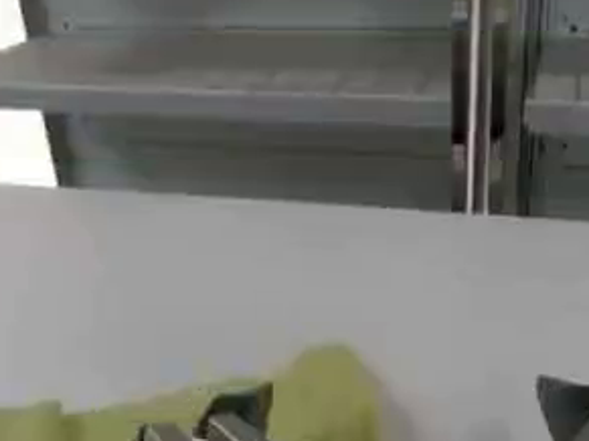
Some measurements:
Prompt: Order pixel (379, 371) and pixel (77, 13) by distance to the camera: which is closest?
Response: pixel (379, 371)

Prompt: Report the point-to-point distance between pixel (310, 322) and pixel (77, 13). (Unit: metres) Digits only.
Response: 1.27

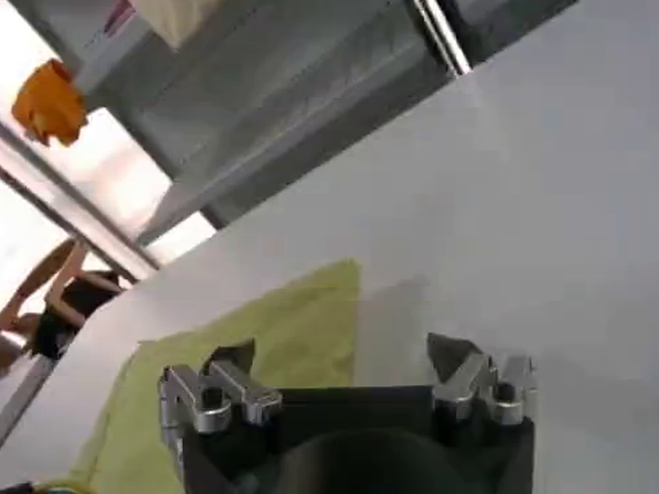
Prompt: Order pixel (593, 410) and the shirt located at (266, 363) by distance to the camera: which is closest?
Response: pixel (593, 410)

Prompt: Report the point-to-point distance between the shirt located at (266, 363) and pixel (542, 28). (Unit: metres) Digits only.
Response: 0.38

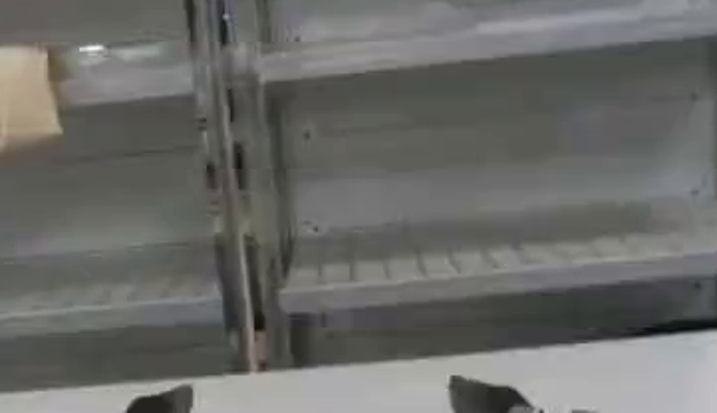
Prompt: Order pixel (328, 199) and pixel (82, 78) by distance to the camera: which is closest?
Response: pixel (82, 78)

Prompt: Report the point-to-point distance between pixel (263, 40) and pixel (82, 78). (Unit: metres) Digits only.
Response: 0.44

